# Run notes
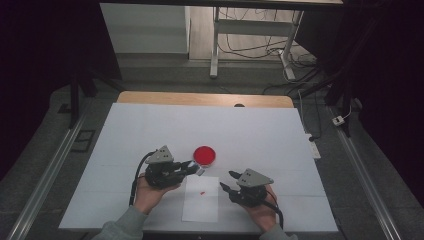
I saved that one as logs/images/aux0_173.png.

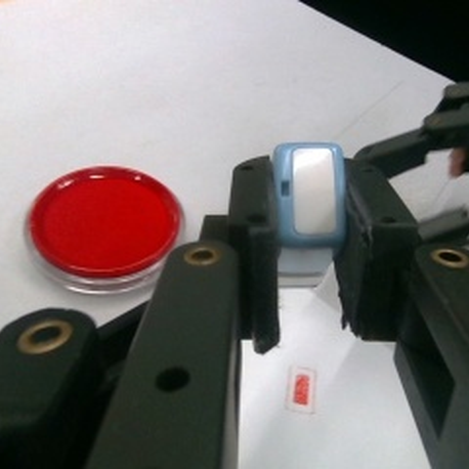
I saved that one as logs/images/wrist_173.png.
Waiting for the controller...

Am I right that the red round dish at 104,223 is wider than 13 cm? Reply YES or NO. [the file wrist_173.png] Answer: NO
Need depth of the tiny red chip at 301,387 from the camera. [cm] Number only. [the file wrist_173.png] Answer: 20.2
